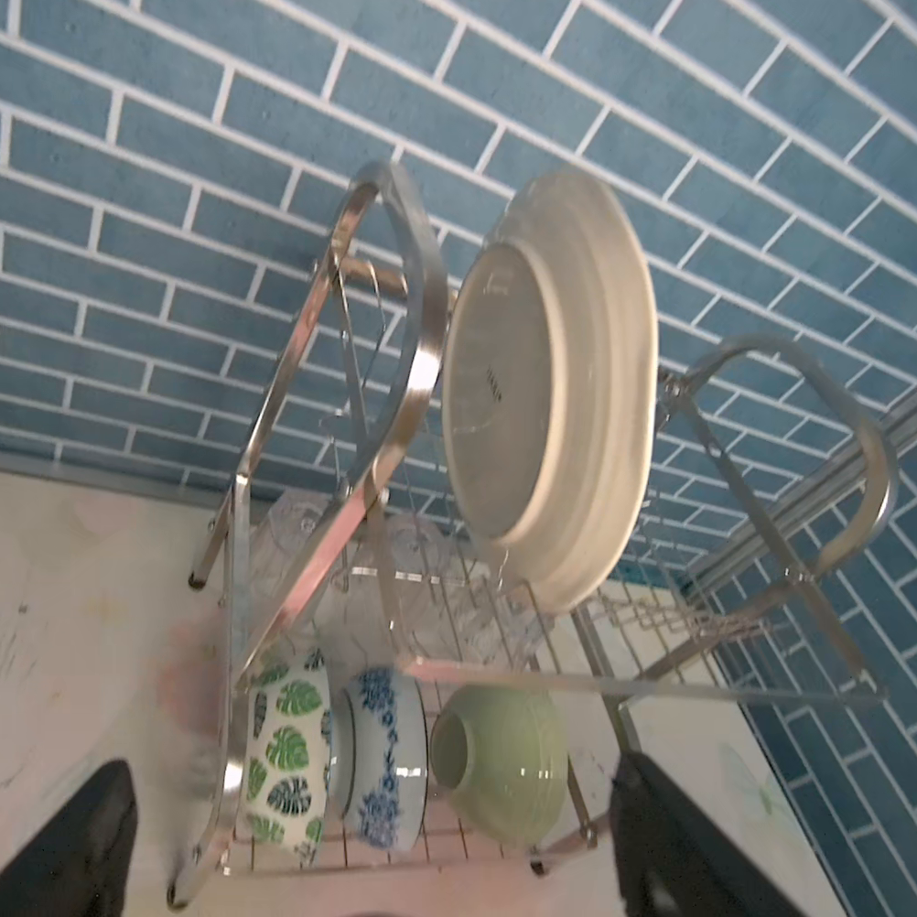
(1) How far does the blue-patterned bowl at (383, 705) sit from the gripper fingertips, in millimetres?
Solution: Around 340 millimetres, I'd say.
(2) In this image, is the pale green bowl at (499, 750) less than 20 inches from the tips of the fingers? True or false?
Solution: true
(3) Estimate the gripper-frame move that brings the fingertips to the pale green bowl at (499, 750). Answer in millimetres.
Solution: In the end effector's own frame, reaching the pale green bowl at (499, 750) takes a move of 97 millimetres to the right, 304 millimetres down and 235 millimetres forward.
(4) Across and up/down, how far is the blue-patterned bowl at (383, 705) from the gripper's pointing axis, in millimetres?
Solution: Move 14 millimetres to the right and 252 millimetres down.
